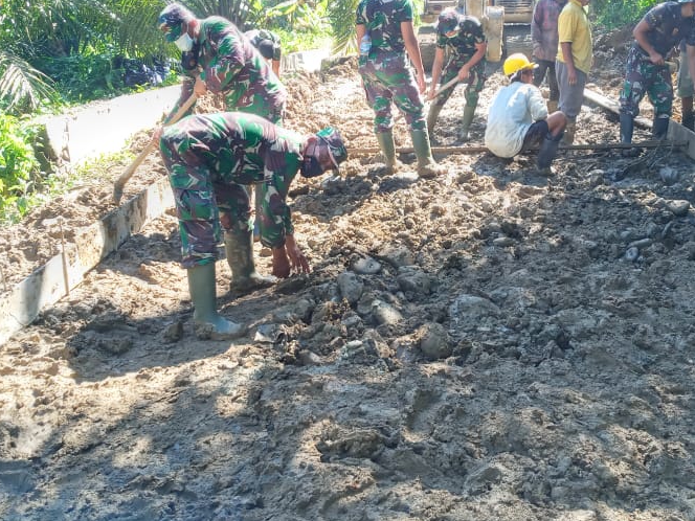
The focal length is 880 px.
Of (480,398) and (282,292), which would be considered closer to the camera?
(480,398)

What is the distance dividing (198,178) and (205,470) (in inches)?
68.6

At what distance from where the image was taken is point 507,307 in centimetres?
495

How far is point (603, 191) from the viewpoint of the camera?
712 centimetres

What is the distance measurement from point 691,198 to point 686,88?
6.90ft

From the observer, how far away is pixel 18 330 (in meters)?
4.93

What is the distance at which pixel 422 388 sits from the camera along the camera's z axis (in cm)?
399

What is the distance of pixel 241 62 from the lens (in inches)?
247

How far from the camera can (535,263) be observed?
5.64 metres

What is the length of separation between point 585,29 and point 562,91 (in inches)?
24.6

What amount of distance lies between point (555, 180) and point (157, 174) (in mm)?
3585

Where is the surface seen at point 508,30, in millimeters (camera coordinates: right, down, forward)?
(3690, -5280, 19832)

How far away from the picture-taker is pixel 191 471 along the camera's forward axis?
3580 mm

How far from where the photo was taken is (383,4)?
24.9 feet

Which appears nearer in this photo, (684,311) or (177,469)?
(177,469)

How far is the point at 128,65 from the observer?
11237mm

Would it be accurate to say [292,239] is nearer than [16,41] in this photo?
Yes

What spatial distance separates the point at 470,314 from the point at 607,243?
1635 millimetres

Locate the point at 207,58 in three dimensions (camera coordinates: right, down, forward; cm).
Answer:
(-99, -143, 625)

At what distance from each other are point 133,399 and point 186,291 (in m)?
1.52

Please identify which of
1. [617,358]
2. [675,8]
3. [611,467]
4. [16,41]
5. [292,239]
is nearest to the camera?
[611,467]

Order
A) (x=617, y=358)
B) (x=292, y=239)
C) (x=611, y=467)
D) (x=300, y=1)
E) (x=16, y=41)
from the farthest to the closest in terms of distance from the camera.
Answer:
(x=300, y=1) → (x=16, y=41) → (x=292, y=239) → (x=617, y=358) → (x=611, y=467)

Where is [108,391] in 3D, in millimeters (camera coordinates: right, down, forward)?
(-1136, 624, 4300)
